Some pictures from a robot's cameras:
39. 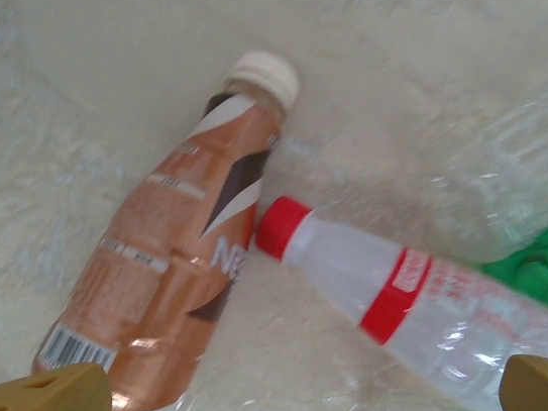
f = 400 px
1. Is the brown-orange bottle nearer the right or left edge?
left
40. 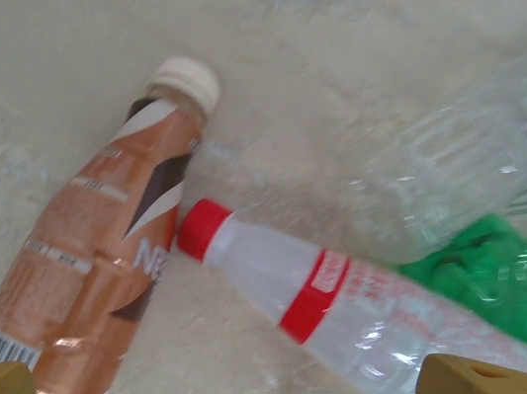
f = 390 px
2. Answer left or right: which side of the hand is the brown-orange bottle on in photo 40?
left
